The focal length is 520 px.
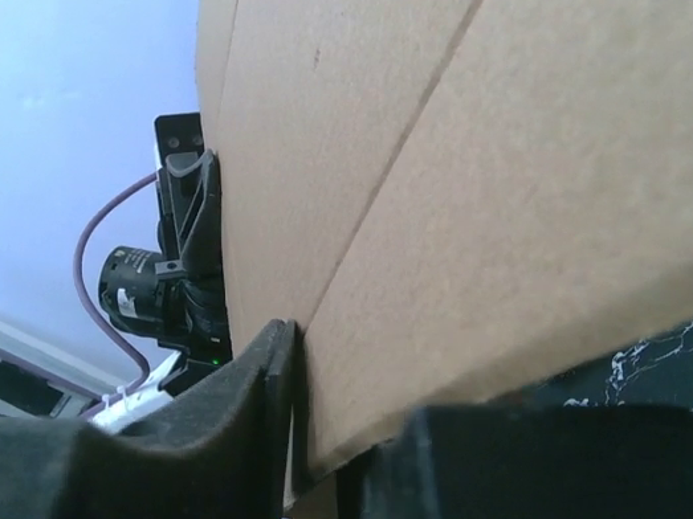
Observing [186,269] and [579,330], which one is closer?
[579,330]

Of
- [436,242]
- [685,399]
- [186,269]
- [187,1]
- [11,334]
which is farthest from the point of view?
[11,334]

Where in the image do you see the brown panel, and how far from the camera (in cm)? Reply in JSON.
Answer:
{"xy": [514, 179], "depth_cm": 5.8}

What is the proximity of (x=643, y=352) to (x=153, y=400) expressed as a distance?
0.451 m

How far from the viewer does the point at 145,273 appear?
1.295ft

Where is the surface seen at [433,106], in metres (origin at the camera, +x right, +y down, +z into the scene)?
(0.013, -0.022, 0.076)

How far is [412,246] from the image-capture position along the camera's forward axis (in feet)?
0.261

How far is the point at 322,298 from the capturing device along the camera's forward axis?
0.398ft

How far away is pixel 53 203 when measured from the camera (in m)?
0.771

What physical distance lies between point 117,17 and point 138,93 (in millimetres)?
94

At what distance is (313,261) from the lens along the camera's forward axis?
13.0cm

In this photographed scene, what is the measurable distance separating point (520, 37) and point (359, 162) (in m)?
0.048

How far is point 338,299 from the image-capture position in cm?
11.0

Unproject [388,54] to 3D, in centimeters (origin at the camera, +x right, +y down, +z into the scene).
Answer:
(0.7, -3.6, 9.1)

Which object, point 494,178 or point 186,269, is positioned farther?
point 186,269

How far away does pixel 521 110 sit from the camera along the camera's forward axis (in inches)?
2.28

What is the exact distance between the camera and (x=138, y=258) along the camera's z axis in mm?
399

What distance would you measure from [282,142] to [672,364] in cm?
44.1
